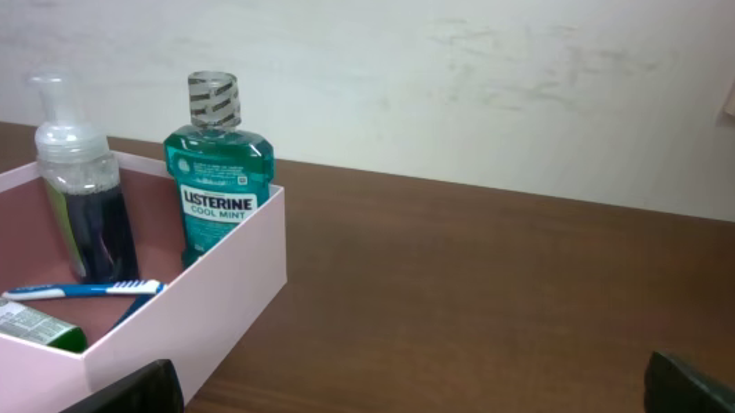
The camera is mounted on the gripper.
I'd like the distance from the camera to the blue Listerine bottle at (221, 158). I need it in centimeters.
about 31.0 cm
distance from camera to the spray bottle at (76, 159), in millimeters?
about 308 mm
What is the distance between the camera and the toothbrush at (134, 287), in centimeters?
about 34.5 cm
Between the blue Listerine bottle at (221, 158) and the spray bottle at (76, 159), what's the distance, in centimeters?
about 10.1 cm
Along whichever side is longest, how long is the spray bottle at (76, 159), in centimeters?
about 15.8 cm
